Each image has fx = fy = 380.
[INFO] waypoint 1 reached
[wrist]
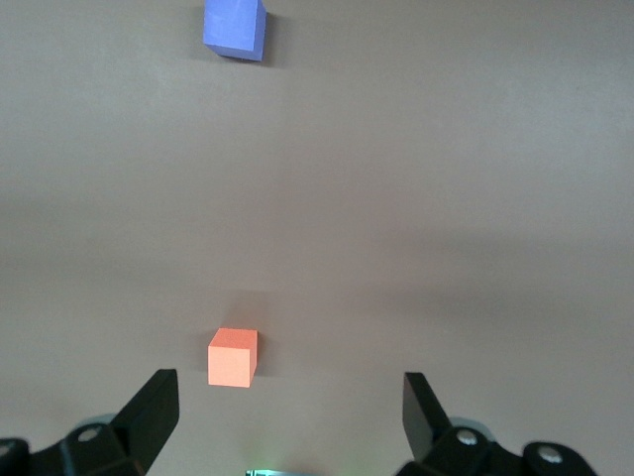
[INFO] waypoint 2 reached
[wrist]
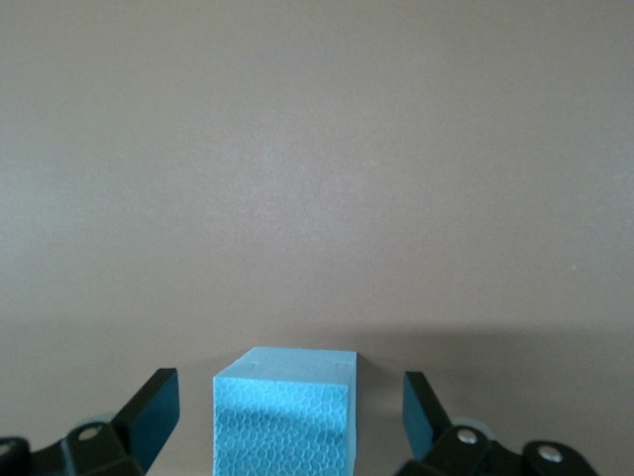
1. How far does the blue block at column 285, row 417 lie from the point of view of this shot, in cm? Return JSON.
{"result_cm": 15.8}
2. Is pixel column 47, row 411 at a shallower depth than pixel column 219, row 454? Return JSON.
{"result": false}
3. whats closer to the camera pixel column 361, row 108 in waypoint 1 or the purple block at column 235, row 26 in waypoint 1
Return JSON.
{"result": "purple block at column 235, row 26 in waypoint 1"}
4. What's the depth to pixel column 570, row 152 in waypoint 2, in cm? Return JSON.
{"result_cm": 20.6}
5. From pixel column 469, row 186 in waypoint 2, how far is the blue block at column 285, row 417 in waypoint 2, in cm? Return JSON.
{"result_cm": 15.1}
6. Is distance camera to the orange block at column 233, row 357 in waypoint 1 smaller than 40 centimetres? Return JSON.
{"result": false}
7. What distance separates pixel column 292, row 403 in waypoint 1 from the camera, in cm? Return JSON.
{"result_cm": 63.3}
